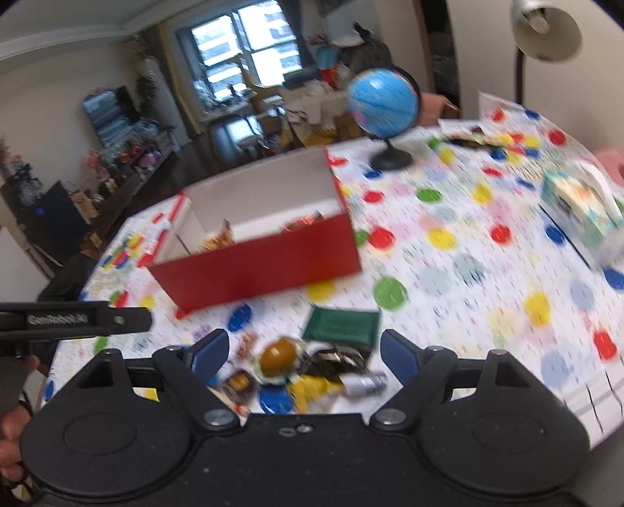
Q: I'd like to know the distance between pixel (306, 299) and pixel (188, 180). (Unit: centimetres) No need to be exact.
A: 309
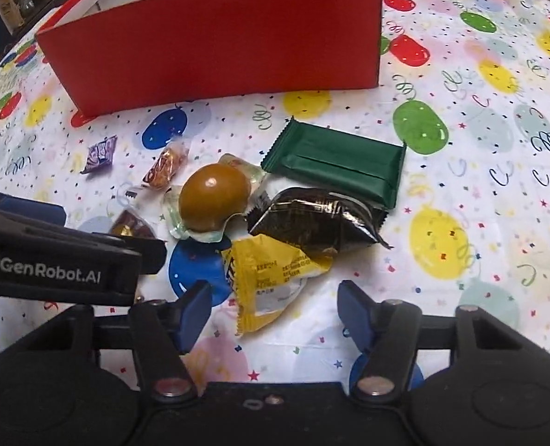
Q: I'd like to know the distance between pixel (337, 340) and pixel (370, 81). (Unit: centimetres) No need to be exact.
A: 20
